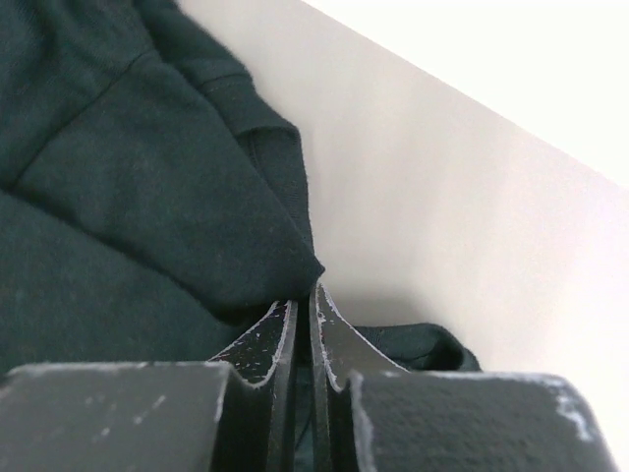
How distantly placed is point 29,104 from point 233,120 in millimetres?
65

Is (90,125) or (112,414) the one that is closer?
(112,414)

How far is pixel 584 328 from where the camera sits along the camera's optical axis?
230mm

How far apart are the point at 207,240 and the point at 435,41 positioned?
13.3 cm

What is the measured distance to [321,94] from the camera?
0.514 feet

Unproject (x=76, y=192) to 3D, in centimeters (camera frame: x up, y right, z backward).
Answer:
(1.6, -8.1, -12.9)

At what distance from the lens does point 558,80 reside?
199 mm

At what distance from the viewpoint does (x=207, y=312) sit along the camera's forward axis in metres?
0.137

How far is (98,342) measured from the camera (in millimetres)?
128

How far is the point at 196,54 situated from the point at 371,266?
10.9 cm

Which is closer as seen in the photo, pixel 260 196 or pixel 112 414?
pixel 112 414

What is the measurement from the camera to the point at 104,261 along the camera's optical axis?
5.07 inches

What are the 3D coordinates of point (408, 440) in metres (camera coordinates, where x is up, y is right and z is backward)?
(-0.016, 0.007, -0.030)

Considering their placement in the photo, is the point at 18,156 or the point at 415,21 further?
the point at 415,21

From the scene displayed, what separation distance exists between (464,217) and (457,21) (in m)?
0.090

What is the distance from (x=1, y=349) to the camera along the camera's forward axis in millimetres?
120

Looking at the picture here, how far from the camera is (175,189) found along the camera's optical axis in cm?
13.4

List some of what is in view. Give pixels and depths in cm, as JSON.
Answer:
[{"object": "black t-shirt", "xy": [128, 197], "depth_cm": 13.2}]
